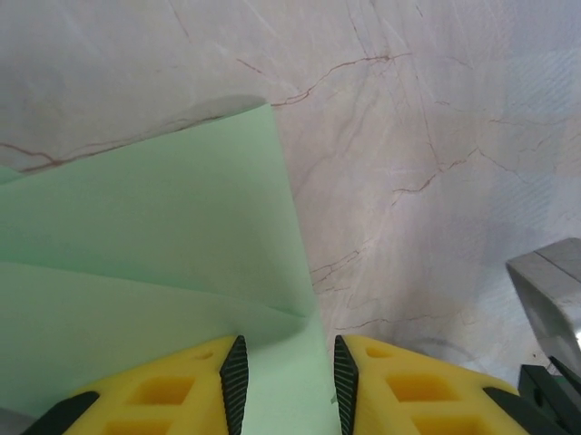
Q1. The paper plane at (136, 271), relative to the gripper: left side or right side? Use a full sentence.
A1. To center on the paper plane at (136, 271), the arm must translate left.

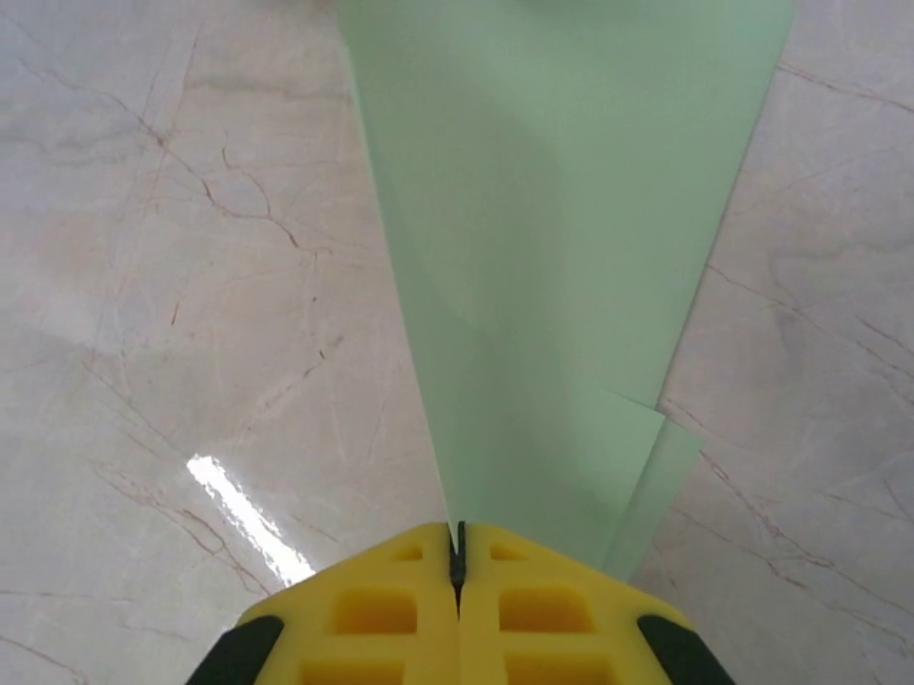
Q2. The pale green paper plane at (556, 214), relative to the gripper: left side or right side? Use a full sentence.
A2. To center on the pale green paper plane at (556, 214), the arm must translate right.

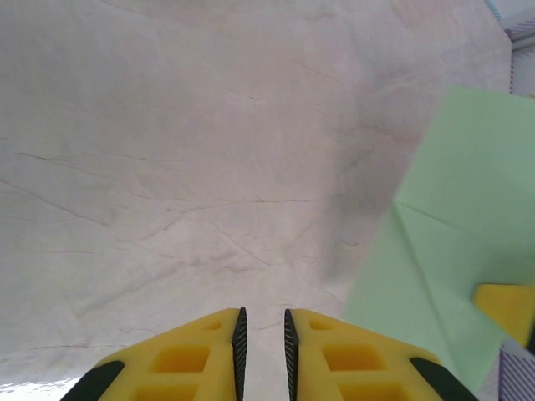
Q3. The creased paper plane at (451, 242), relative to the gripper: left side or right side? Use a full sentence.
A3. To center on the creased paper plane at (451, 242), the arm must translate right.

